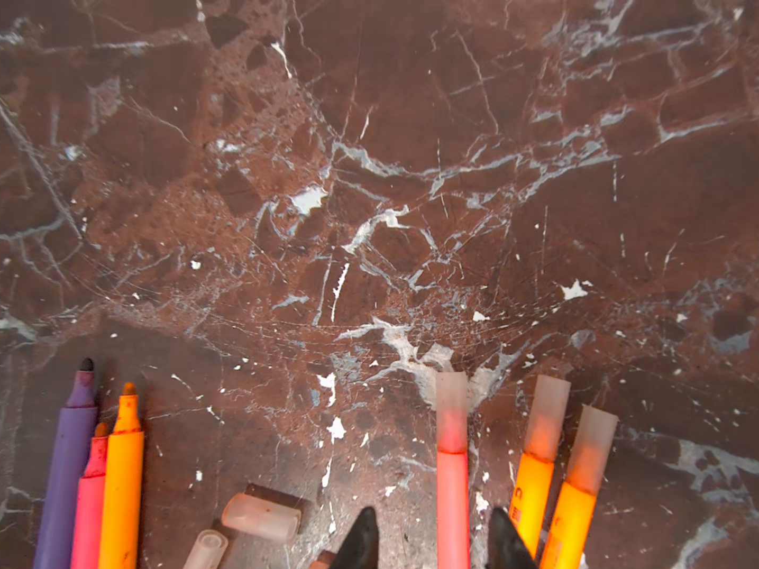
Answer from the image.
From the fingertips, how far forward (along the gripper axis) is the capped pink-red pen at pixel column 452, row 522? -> 5 centimetres.
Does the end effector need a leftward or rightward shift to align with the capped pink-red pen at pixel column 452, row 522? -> Right.
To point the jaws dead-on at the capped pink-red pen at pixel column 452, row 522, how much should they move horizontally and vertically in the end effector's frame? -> 1 centimetre right; 6 centimetres down.
